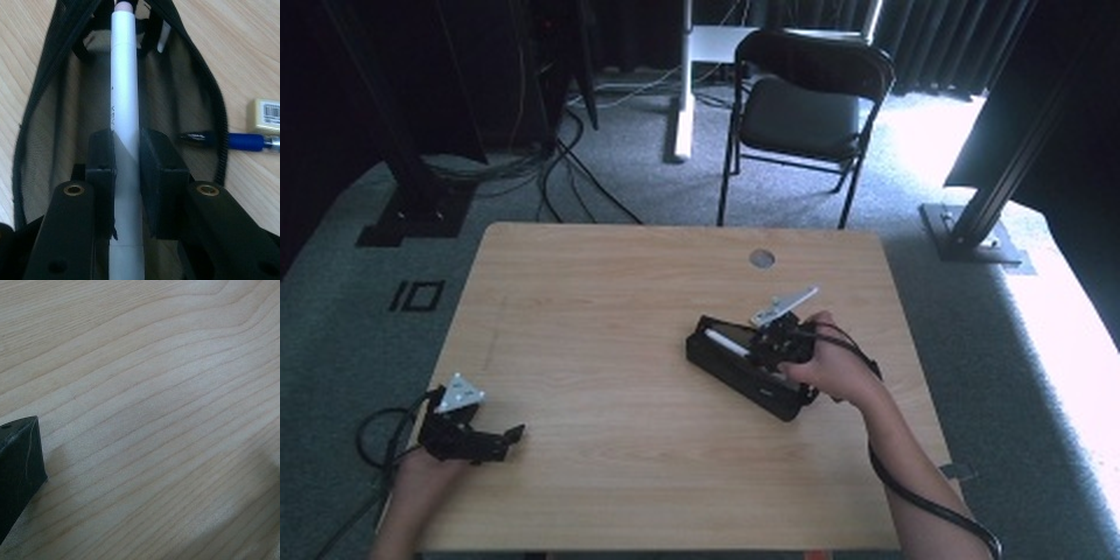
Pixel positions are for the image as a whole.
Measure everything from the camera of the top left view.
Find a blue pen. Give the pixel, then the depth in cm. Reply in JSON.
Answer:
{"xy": [264, 140], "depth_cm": 18.0}

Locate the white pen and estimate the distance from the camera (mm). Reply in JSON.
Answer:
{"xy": [125, 111], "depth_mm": 115}

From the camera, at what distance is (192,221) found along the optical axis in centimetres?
7.0

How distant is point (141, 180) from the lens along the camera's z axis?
9.9cm

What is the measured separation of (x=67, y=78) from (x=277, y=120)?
0.478ft

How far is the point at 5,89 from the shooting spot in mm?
178

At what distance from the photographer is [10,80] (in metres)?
0.181

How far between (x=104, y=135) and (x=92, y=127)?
79 millimetres

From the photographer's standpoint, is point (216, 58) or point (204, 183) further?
point (216, 58)

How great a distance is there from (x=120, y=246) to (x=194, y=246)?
31 millimetres

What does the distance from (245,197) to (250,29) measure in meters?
0.135

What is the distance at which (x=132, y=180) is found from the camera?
100 mm

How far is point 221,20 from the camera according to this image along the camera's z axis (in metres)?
0.219

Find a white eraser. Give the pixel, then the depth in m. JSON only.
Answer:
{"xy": [278, 115], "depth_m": 0.182}

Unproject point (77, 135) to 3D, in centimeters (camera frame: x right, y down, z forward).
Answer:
(-4.4, -0.3, 17.4)

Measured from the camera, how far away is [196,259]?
0.070 m

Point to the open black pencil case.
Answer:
(54,117)

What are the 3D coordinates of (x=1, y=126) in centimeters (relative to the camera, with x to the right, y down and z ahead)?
(-9.9, -1.0, 16.9)

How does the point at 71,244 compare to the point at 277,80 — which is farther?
the point at 277,80

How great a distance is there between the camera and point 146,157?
0.094 m
